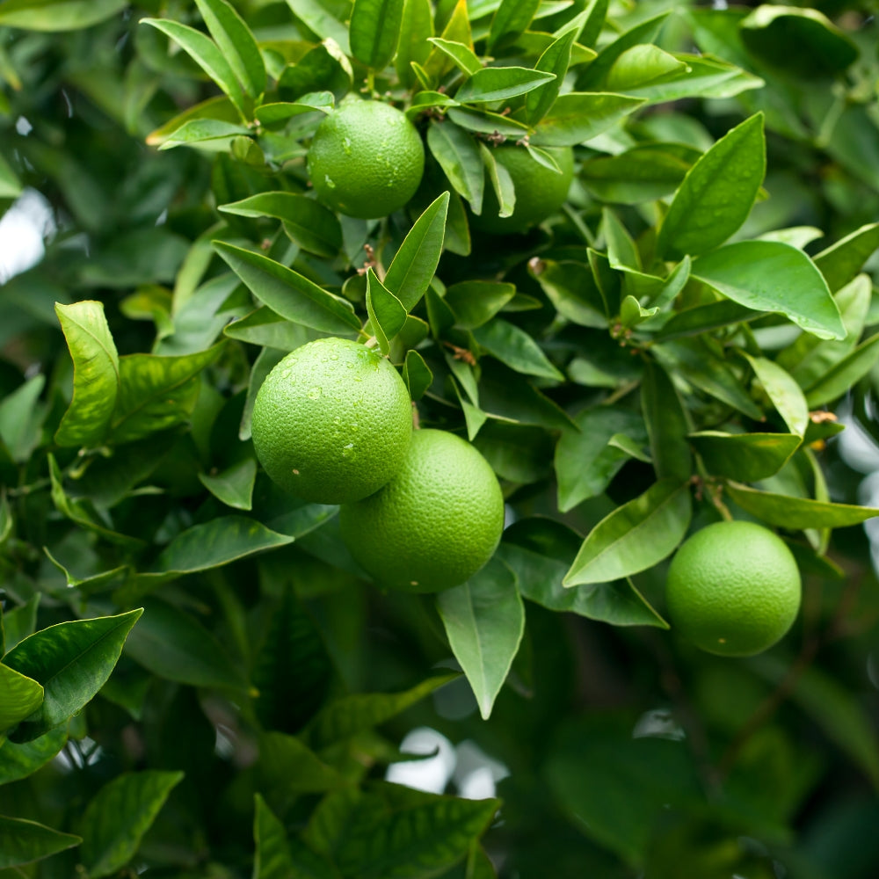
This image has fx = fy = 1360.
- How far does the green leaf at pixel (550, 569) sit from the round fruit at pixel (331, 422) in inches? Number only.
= 5.5
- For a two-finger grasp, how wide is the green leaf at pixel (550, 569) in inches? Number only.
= 1.2
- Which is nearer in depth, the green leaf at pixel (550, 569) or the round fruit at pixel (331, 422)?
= round fruit
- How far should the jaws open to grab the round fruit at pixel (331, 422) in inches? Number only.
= 2.3
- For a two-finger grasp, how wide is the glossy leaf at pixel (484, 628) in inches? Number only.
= 1.2
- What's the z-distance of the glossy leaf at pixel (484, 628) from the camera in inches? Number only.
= 20.8
